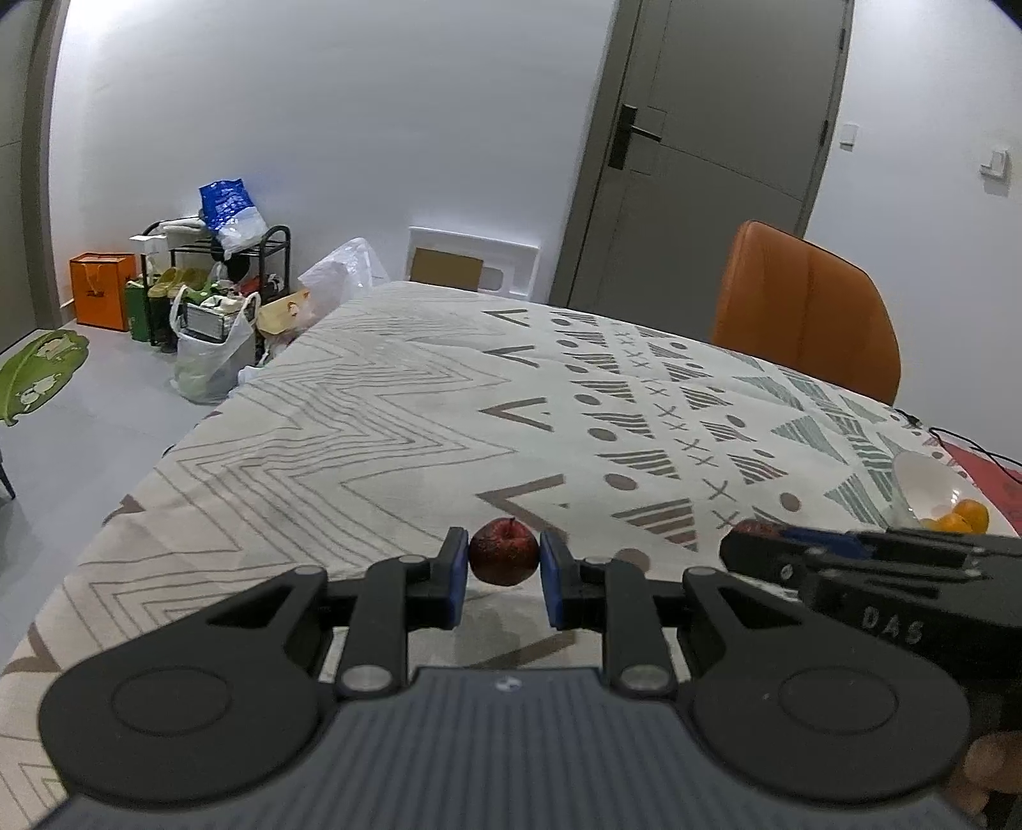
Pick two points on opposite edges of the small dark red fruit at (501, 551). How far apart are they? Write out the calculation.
Physical size ≈ 2.2 cm
Edges: (486, 524), (520, 583)
Size in the image = sqrt((520 - 486)^2 + (583 - 524)^2) = 68 px
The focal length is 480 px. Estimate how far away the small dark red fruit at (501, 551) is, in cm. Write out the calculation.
Depth = focal length * physical size / size in the image = 480 * 2.2 / 68 = 15.5 cm
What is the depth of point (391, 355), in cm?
33.0
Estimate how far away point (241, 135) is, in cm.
133.4
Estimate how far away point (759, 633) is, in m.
0.065
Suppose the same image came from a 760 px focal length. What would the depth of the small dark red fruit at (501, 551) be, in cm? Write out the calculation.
Depth = focal length * physical size / size in the image = 760 * 2.2 / 68 = 24.6 cm
